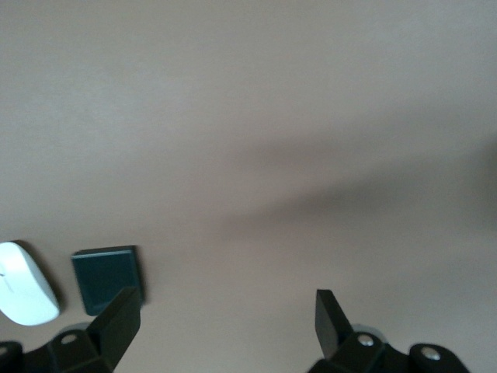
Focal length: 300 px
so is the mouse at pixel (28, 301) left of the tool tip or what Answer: yes
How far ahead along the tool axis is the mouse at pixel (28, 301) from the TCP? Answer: Still 196 millimeters.
